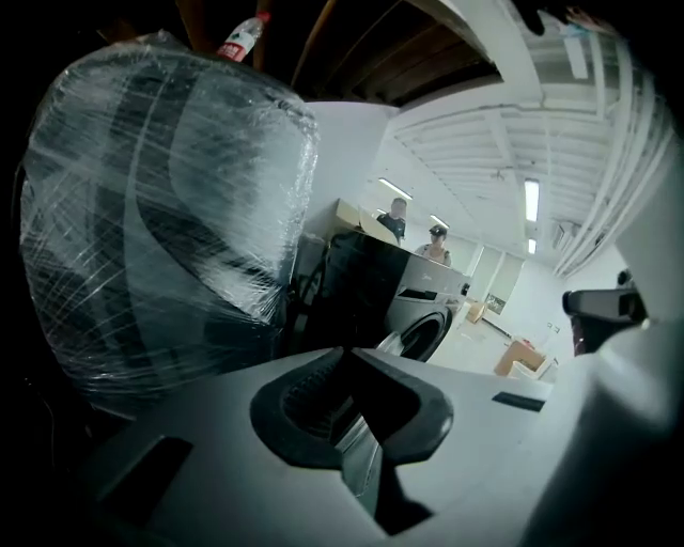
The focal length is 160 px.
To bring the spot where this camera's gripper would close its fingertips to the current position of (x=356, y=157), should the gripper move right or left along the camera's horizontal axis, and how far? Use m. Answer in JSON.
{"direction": "right", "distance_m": 0.109}

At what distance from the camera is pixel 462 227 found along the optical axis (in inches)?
184.83

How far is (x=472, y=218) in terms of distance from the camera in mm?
3721

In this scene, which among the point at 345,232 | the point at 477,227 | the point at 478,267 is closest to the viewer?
the point at 345,232

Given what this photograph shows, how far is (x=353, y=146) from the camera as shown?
56.59 inches

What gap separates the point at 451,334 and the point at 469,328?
1.243m

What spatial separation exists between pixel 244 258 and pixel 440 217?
19.590ft

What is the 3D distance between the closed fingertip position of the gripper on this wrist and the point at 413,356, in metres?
0.847

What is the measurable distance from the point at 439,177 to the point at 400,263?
3526mm

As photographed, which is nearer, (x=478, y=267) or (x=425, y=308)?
(x=425, y=308)

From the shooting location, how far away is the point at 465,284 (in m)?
0.619

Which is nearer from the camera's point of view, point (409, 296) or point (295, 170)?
point (295, 170)

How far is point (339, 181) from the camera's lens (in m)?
1.547

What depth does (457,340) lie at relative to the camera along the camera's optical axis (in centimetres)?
252.7

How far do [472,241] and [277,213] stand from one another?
264.18 inches

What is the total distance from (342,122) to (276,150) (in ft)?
5.472

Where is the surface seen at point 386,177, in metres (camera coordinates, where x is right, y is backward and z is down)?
(1.048, -3.732, -2.415)

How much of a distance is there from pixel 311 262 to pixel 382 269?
941 millimetres

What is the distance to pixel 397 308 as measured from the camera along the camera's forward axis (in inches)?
17.54

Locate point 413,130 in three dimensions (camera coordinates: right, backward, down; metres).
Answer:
(0.983, -1.797, -2.055)

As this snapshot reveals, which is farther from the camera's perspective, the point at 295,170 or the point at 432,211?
the point at 432,211

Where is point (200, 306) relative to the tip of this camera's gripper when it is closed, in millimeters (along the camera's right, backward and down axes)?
(-226, -81, -1)

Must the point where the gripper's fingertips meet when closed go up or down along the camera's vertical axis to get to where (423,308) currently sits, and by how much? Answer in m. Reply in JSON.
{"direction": "down", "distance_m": 0.069}

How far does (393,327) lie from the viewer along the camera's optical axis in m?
0.475

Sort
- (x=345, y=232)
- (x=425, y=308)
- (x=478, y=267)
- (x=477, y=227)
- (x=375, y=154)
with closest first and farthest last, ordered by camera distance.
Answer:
1. (x=425, y=308)
2. (x=345, y=232)
3. (x=375, y=154)
4. (x=477, y=227)
5. (x=478, y=267)

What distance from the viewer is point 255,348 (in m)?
0.283

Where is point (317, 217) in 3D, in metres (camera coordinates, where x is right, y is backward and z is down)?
(-0.284, -1.601, -0.562)
